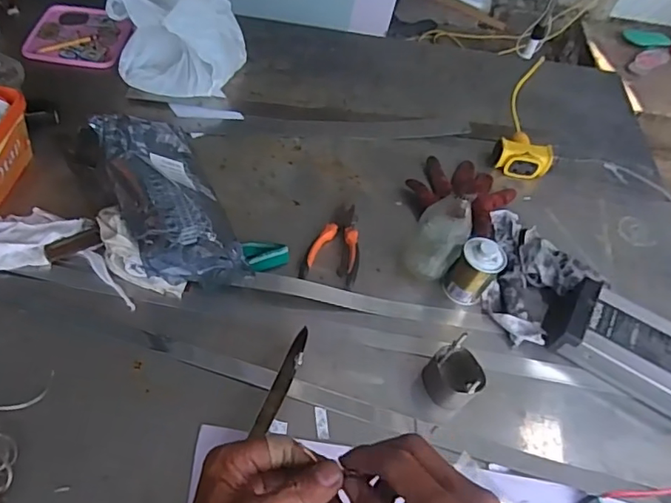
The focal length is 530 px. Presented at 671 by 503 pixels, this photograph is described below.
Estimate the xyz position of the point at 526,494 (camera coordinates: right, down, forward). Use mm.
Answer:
(207, 271, 655)

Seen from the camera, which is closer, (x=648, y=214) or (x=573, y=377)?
(x=573, y=377)

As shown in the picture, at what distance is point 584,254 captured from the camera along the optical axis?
2.982 ft

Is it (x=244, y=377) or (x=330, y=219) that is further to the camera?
(x=330, y=219)

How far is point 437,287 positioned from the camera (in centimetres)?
82.0

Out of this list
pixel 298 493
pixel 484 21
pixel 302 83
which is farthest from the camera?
pixel 484 21

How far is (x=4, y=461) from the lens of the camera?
0.541 m

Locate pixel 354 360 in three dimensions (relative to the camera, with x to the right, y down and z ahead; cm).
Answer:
(2.0, 14.1, 71.0)

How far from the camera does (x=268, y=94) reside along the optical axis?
100.5 centimetres

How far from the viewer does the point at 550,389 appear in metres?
0.750

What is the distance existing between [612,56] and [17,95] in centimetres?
260.1

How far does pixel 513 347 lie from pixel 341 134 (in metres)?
0.452

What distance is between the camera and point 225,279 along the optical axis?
71.3 centimetres

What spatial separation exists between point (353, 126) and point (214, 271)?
1.390 ft

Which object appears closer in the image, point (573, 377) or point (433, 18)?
point (573, 377)

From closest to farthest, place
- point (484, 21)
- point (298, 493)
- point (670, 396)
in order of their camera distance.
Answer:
1. point (298, 493)
2. point (670, 396)
3. point (484, 21)

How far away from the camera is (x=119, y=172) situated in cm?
73.9

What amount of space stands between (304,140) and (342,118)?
0.331 ft

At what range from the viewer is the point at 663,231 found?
0.963m

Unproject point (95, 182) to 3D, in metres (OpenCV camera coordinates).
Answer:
(-0.388, -0.111, 0.801)

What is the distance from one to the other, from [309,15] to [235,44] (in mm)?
1084

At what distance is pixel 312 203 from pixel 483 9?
77.96 inches

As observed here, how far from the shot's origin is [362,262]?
0.808m
